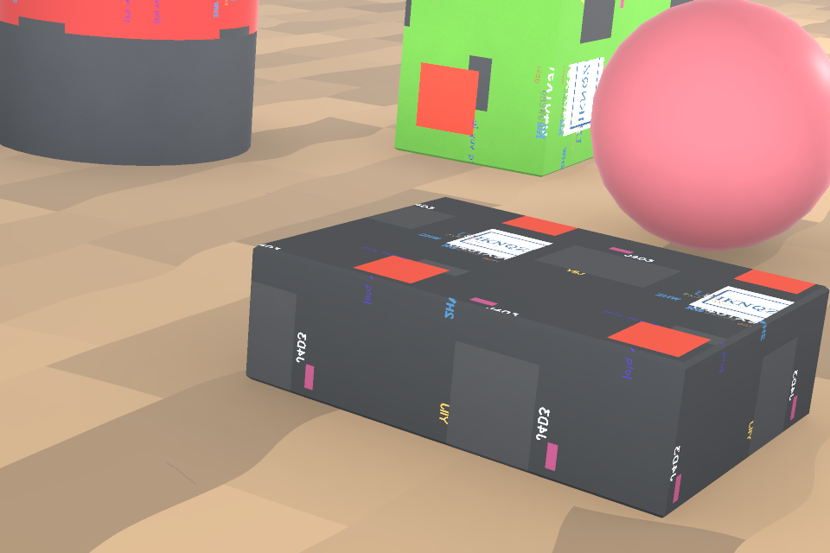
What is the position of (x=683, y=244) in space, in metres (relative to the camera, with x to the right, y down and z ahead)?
(0.075, -0.009, 0.428)

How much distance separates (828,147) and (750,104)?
2.9 centimetres

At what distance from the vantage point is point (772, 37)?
1.326ft

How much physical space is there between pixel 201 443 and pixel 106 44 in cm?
22.8

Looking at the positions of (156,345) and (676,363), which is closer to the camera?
(676,363)

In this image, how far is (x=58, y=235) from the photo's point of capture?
15.58 inches

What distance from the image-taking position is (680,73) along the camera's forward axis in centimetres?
40.1

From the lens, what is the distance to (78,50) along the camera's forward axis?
47.0 cm

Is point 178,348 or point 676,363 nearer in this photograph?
point 676,363

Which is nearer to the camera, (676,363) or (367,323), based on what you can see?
(676,363)

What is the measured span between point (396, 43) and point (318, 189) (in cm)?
35.8

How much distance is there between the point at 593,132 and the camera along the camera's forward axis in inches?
16.82

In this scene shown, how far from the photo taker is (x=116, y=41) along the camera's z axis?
0.47m

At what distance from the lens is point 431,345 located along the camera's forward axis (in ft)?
0.91

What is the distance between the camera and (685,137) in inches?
15.73

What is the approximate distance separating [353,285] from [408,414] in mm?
26

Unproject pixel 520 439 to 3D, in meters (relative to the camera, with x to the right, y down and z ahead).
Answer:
(0.019, 0.029, 0.270)
